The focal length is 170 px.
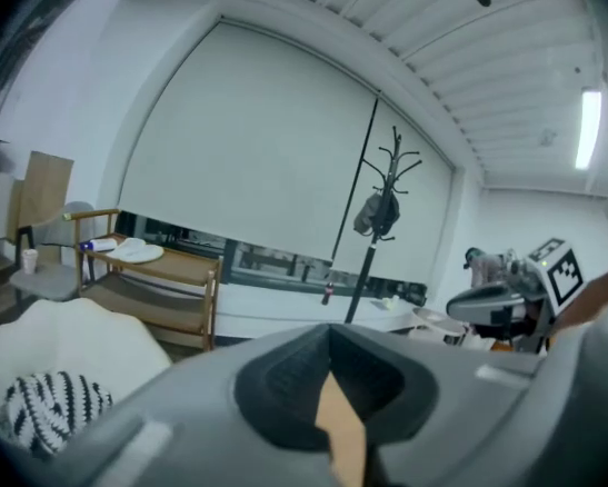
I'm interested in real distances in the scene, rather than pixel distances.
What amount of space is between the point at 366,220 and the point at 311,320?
2.834 feet

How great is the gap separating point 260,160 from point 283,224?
0.493 metres

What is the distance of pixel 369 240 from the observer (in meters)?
1.549

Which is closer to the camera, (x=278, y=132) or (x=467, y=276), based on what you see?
(x=278, y=132)

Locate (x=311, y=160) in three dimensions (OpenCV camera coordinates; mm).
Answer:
(52, -653, 1238)

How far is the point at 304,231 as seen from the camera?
132.6cm

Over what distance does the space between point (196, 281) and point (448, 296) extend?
3.051 meters

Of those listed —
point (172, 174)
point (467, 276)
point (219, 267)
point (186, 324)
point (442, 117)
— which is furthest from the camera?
point (467, 276)

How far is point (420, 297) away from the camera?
183.7 centimetres

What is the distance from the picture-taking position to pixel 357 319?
54.62 inches

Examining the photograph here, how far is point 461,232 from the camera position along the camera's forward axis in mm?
1886

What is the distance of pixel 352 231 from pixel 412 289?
54.26 inches

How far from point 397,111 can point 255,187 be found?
5.772 feet

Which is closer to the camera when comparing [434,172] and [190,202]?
[190,202]

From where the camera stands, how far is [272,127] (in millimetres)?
1096

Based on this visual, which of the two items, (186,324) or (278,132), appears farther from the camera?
(278,132)

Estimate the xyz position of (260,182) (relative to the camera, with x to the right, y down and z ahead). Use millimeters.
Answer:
(-315, -431, 1153)

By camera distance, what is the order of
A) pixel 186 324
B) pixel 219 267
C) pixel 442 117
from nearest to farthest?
pixel 186 324, pixel 219 267, pixel 442 117

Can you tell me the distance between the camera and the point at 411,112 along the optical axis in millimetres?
1391

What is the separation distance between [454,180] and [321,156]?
2.270 meters

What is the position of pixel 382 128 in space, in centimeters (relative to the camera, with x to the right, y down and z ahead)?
(77.9, -118.4, 138.8)

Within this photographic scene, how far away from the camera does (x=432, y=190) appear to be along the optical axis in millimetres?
1785

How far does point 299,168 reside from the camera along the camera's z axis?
1.220m
